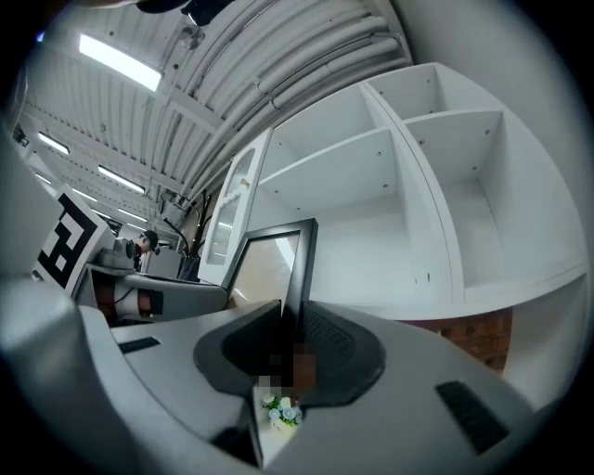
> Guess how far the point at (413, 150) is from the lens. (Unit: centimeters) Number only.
16.7
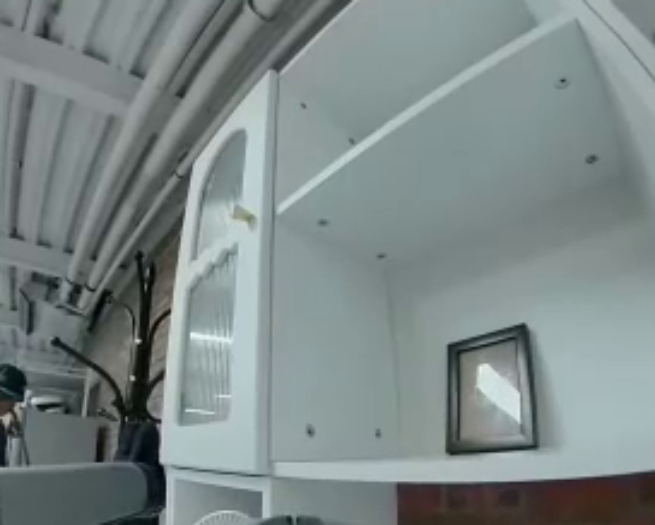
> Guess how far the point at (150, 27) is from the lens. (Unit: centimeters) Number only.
141.2
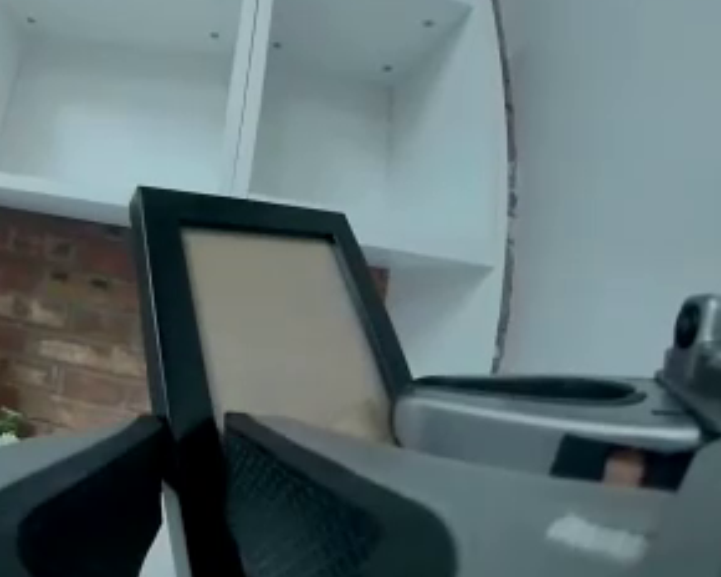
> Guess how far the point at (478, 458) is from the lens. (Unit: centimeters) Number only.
12.6
